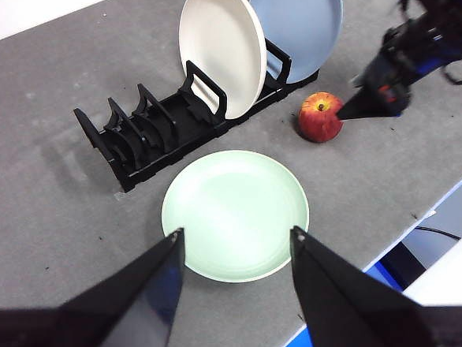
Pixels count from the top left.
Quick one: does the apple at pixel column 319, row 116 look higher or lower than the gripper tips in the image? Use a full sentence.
In the image, the apple at pixel column 319, row 116 appears higher than the gripper tips.

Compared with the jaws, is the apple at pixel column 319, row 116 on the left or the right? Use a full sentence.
To reach the apple at pixel column 319, row 116, the hand has to go right.

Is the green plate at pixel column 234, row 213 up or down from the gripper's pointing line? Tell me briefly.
You'd move down.

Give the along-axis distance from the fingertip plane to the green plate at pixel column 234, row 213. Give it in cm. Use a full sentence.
The fingertips would come level with the green plate at pixel column 234, row 213 after a forward move of 34.0cm.

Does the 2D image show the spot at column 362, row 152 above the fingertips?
Yes.

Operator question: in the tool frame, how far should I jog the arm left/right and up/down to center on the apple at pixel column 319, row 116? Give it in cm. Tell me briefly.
Shift 12.2cm to the right and 4.5cm down.

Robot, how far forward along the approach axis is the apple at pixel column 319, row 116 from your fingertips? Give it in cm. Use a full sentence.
Moving straight along its axis, the tool tip reaches the level of the apple at pixel column 319, row 116 after 41.5cm.

